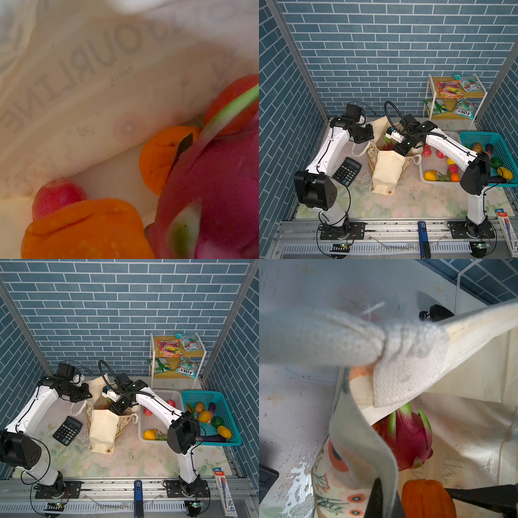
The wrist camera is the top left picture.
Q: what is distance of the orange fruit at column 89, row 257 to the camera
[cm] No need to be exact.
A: 8 centimetres
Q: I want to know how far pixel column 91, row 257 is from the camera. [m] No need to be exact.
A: 0.08 metres
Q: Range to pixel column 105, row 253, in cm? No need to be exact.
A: 8 centimetres
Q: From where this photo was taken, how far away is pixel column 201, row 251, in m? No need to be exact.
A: 0.11 metres
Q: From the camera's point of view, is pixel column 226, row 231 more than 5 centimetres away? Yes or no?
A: yes
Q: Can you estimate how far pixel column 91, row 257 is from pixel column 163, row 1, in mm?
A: 96 millimetres
